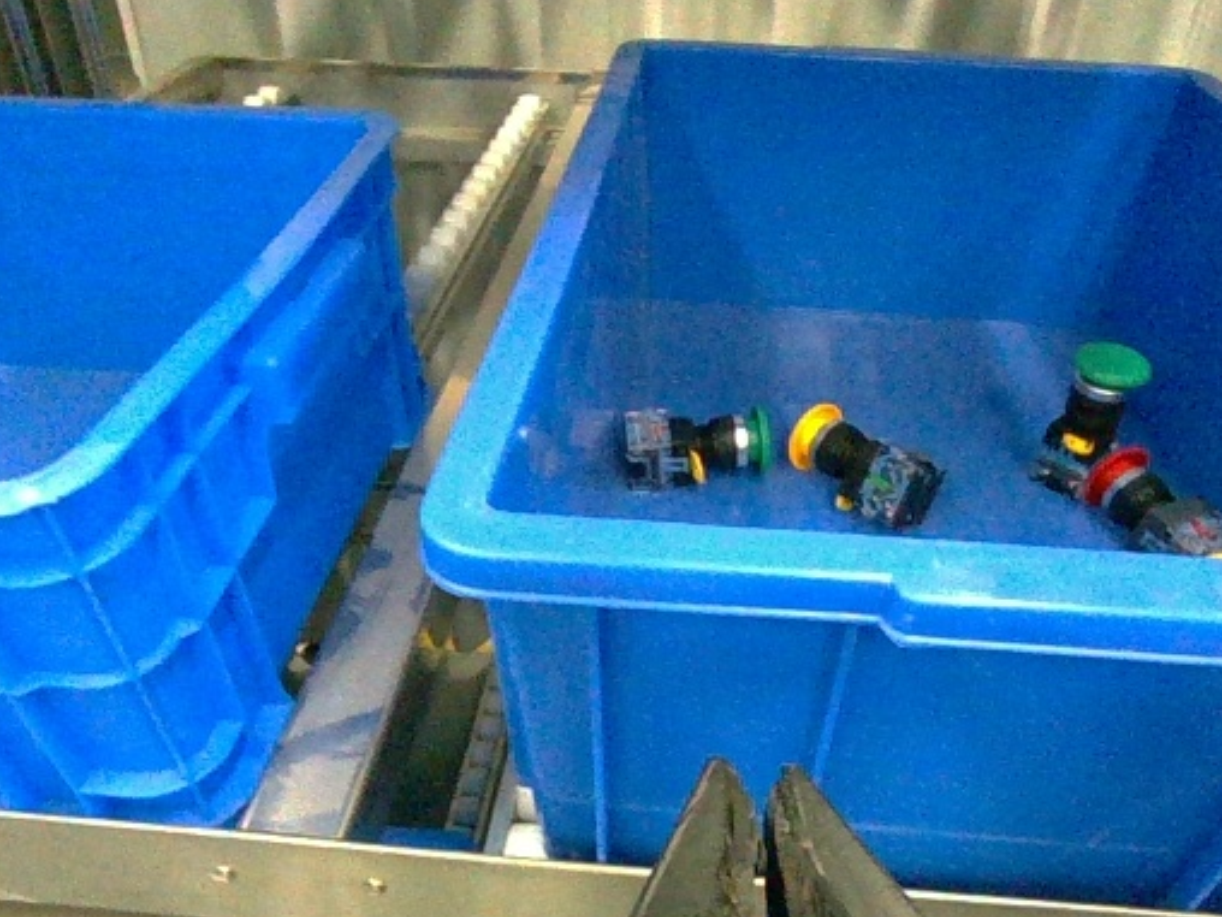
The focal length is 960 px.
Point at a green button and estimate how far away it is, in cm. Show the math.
Location: (1107, 364)
Edges: (1076, 367), (1148, 367)
Apparent size = 1148 - 1076 = 72 px
Real size ≈ 4.1 cm
Depth = focal length · real size / apparent size = 960 · 4.1 / 72 = 54.7 cm
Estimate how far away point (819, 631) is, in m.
0.25
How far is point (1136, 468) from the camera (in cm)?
50.6
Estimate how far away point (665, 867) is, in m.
0.08
